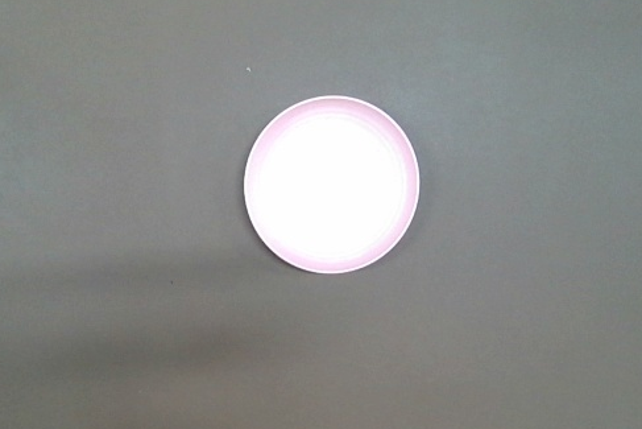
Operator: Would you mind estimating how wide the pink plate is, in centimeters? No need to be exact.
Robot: About 20 cm, judging by the image.
